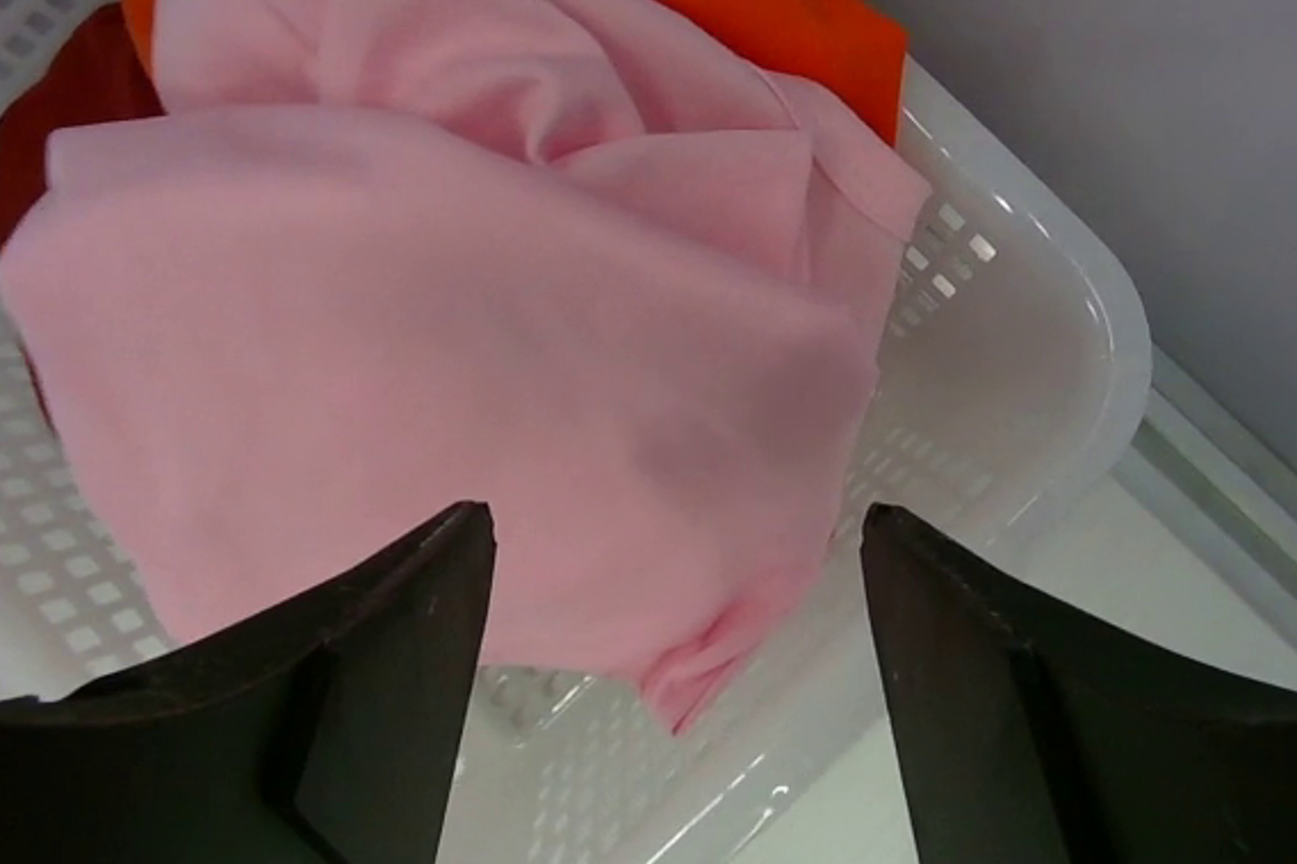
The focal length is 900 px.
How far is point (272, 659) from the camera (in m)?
0.082
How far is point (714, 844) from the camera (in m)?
0.199
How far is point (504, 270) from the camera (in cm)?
16.7
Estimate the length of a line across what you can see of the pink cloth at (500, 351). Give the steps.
Actual span: about 17.2 cm
Edge pixels: (49, 157), (839, 497)
Span in the image = sqrt((839 - 49)^2 + (497 - 157)^2) = 860 px
